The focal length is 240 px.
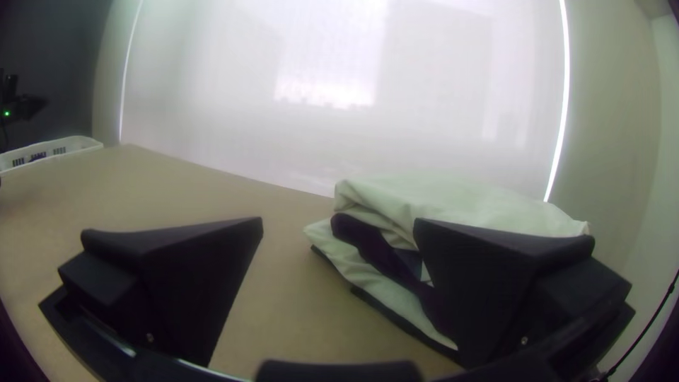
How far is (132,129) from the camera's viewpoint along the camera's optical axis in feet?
2.793

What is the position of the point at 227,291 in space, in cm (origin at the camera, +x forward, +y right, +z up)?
(6.9, -3.9, -4.5)

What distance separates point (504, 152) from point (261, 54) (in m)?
0.777

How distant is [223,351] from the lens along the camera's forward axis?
0.146m

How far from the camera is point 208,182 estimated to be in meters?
0.517

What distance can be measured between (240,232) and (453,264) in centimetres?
7.7

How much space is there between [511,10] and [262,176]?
94.5 centimetres

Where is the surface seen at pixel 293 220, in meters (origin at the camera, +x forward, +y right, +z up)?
(0.427, -0.085, -0.106)

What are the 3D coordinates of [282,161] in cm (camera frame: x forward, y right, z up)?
(70.3, -16.9, 0.1)

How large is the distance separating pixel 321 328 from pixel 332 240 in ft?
0.408

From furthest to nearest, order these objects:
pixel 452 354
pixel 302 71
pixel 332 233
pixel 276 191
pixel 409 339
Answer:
pixel 302 71 → pixel 276 191 → pixel 332 233 → pixel 409 339 → pixel 452 354

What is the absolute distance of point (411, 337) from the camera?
0.197 m

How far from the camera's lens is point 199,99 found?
2.413 feet

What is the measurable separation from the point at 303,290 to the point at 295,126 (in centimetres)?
50.1

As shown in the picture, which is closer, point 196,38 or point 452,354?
point 452,354

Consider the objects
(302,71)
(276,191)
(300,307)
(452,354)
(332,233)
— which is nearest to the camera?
(452,354)

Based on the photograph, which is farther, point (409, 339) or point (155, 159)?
point (155, 159)

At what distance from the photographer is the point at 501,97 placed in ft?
1.821

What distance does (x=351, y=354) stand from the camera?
173mm

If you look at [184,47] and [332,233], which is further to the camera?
[184,47]

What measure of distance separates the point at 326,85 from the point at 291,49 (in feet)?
0.516

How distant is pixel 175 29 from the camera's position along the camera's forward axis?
2.351ft

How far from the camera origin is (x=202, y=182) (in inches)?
20.28
